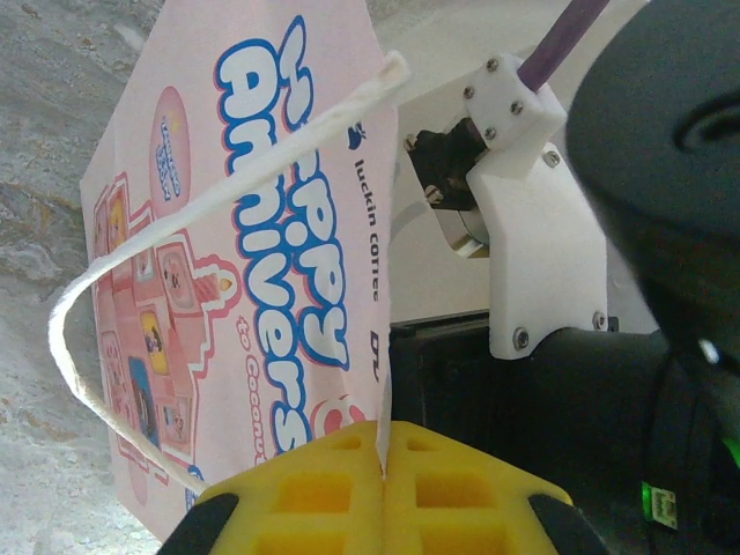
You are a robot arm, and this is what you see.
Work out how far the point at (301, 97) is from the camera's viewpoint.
~104 mm
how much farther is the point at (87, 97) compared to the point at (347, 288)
~215 mm
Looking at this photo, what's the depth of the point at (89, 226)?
~276 mm
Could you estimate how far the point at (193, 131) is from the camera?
~144 mm
